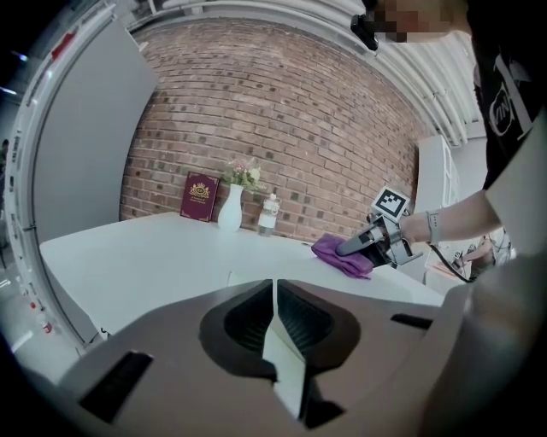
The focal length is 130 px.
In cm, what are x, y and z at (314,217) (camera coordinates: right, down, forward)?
(23.4, 0.4, 72.4)

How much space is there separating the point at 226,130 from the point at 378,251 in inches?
31.29

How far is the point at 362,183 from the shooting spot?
0.748m

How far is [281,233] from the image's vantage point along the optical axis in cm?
70.6

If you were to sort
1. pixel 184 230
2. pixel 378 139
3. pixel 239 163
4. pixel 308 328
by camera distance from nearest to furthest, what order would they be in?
pixel 308 328, pixel 184 230, pixel 239 163, pixel 378 139

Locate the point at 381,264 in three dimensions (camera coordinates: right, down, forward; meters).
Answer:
(0.256, 0.113, 0.243)

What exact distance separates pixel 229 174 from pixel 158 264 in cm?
42.3

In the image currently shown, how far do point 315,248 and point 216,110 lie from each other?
31.95 inches

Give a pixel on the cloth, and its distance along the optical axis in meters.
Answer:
(343,255), 0.264 meters

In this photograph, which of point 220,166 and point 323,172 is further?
point 323,172

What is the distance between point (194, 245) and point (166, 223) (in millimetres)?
213

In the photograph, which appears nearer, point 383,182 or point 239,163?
point 239,163

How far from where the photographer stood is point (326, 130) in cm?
65.8

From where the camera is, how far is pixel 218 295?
0.071m

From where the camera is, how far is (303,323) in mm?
71

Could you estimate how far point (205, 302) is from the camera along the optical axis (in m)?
0.061

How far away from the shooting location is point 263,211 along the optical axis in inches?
23.75

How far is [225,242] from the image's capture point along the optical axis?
1.364ft
